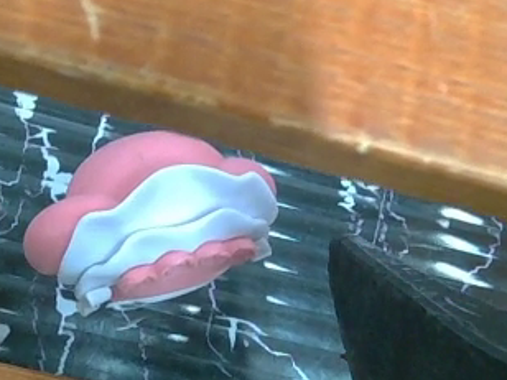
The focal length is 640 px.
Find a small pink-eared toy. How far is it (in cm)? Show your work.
Pixel: (158, 213)
Endpoints: (113, 142), (184, 293)
Span in pixels = √((184 - 113)² + (293 - 142)²) = 167 px
Real span ≈ 3.8 cm
Depth = focal length × real span / span in pixels = 640 × 3.8 / 167 = 14.6 cm
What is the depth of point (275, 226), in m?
0.214
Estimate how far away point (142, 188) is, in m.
0.134
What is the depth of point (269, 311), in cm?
20.5
